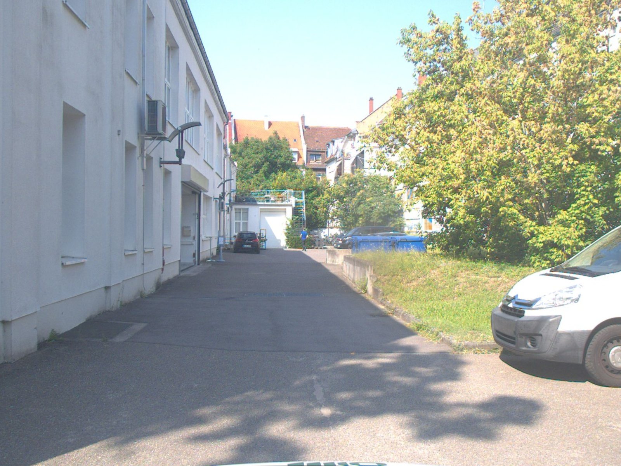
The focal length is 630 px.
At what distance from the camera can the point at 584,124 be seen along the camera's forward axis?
15367 mm

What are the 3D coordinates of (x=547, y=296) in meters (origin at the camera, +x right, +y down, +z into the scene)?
(2.65, 0.67, 7.03)

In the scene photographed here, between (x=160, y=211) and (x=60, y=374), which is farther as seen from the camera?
(x=160, y=211)

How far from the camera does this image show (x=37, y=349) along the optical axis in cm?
780

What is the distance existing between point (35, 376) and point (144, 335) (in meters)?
2.69

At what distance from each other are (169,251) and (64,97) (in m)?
11.0

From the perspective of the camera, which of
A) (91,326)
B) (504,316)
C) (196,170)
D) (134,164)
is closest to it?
(504,316)

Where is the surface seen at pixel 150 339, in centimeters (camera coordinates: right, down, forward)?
(-228, 145, 889)

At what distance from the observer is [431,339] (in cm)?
955

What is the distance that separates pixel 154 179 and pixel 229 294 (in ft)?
11.3

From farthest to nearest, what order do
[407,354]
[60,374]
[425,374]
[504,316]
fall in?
[407,354], [504,316], [425,374], [60,374]

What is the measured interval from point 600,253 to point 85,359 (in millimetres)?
6515

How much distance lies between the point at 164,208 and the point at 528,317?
14.9 meters

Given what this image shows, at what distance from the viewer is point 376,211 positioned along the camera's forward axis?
61806 mm

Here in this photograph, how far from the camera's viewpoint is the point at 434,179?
55.8 feet

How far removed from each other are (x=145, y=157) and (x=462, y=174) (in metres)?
7.41

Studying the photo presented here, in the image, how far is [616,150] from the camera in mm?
14419

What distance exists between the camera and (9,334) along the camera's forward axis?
23.5ft

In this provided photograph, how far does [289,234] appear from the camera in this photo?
57.6 m

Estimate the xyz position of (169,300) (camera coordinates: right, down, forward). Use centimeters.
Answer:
(-325, 147, 1438)

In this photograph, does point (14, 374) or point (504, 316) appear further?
point (504, 316)

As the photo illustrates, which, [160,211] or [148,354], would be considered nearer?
[148,354]

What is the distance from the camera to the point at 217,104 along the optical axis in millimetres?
35428
